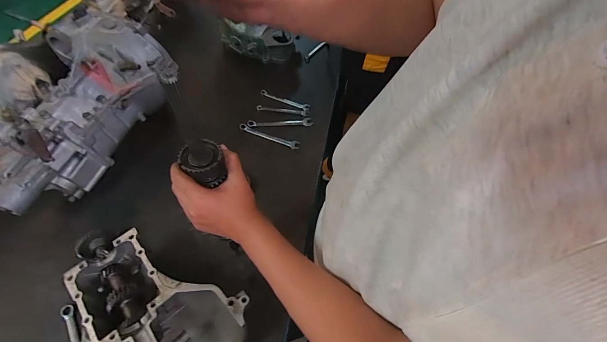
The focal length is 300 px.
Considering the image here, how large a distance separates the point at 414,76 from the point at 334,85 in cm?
81.8

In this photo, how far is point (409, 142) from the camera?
9.12 inches

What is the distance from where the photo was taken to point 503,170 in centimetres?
15.5

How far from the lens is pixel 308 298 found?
0.342 metres

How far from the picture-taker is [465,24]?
21.3cm

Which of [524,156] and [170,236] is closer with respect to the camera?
[524,156]

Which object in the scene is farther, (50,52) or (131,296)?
(50,52)

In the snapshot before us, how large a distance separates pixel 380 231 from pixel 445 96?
124mm

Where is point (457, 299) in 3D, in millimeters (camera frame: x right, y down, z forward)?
(91, 76, 180)

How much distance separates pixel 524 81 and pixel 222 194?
0.343m

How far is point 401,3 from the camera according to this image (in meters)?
0.344

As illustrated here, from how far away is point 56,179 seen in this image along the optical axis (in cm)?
67.9

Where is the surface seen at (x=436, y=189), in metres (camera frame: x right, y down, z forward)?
(0.083, 0.011, 0.190)

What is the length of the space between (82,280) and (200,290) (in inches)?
9.26

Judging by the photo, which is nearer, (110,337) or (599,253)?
(599,253)

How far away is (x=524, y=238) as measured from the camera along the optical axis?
0.483 ft

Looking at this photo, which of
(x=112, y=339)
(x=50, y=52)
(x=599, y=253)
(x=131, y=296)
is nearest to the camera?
(x=599, y=253)

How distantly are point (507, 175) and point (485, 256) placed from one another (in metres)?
0.045

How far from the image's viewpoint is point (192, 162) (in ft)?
1.328

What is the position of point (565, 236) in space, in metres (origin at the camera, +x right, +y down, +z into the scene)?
(0.113, 0.028, 0.131)

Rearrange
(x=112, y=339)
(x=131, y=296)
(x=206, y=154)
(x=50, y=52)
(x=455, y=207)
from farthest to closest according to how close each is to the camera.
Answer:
(x=50, y=52) → (x=131, y=296) → (x=112, y=339) → (x=206, y=154) → (x=455, y=207)

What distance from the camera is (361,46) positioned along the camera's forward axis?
1.200 ft

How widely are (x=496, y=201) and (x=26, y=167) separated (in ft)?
2.701
